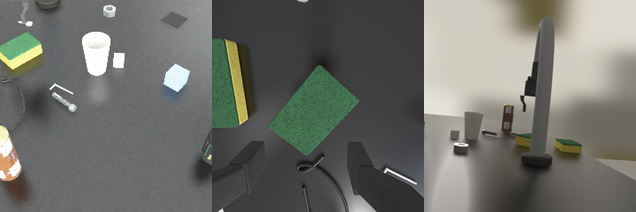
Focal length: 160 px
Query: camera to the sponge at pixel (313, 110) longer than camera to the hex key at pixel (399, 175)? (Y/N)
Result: N
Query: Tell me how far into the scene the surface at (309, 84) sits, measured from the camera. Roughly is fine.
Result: 19 cm
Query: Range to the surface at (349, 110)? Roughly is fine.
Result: 20 cm
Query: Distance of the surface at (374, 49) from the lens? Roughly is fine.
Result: 21 cm
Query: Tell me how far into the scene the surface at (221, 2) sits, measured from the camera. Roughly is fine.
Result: 20 cm
